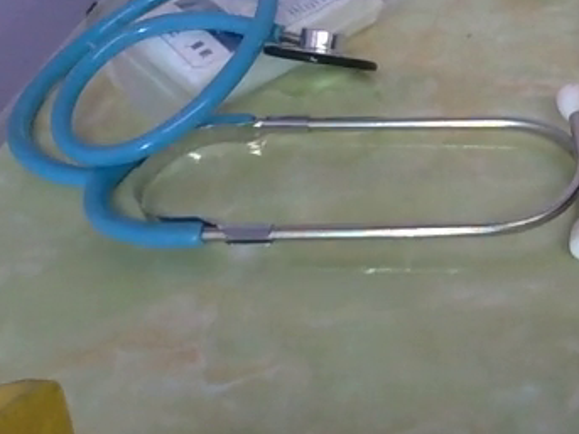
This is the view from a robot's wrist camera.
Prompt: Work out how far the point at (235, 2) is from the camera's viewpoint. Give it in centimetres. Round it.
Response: 30

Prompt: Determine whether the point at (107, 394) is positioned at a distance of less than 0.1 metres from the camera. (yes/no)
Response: No.

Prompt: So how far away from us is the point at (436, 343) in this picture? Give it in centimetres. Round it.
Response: 19

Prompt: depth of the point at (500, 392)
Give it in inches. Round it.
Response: 7

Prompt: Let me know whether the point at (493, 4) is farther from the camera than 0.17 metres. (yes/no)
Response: Yes.

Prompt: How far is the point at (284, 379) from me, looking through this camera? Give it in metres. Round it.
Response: 0.19

